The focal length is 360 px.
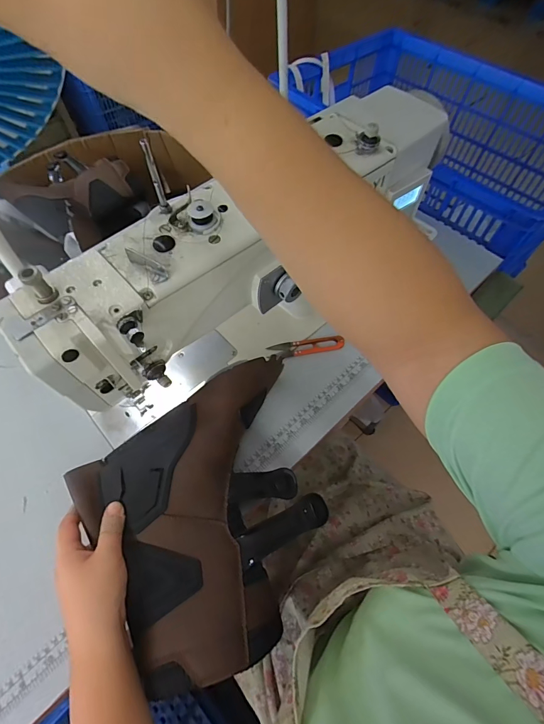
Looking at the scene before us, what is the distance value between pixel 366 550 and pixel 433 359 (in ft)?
1.32

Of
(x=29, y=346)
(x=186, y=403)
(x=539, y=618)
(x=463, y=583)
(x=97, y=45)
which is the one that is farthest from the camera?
(x=186, y=403)

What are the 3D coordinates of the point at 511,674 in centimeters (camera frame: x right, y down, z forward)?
(12.5, 16.4, 18.6)

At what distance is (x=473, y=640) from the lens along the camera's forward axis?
0.21 metres

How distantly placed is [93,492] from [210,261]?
11.27 inches

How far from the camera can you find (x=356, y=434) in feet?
4.16

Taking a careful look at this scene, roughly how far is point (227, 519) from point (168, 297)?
243 mm

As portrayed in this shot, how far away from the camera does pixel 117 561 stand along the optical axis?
35.2 cm

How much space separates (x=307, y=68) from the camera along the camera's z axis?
2.756 feet

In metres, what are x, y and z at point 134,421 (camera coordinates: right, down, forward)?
(-0.192, 0.084, 0.499)

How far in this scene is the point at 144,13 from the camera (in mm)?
126

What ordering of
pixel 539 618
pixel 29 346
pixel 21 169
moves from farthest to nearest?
1. pixel 21 169
2. pixel 29 346
3. pixel 539 618

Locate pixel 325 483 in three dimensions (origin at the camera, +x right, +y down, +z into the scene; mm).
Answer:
(98, 222, 650)

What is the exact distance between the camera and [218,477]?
39.4 centimetres

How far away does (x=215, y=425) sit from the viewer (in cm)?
40.0

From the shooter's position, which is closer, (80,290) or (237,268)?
(80,290)

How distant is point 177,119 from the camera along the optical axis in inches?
6.07

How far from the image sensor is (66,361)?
0.30 meters

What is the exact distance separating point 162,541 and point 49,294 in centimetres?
26.4

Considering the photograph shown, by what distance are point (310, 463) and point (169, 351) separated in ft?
1.27

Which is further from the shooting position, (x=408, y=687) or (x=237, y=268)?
(x=237, y=268)

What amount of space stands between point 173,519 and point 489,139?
1.13m

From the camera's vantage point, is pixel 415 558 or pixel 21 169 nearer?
pixel 415 558
